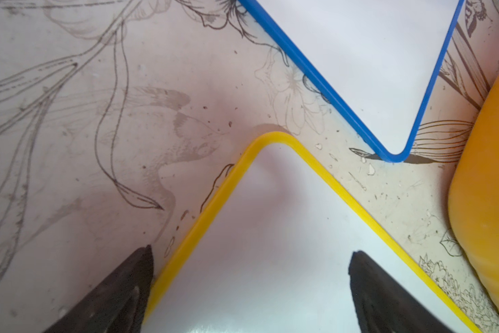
Question: Would shoving the blue-edged whiteboard seen at (356, 2) rightward bring it closer to the middle of the picture?
Answer: No.

Question: Suppose the picture is shown in a mirror. Does the blue-edged whiteboard seen at (356, 2) then appear on the left?
Answer: Yes.

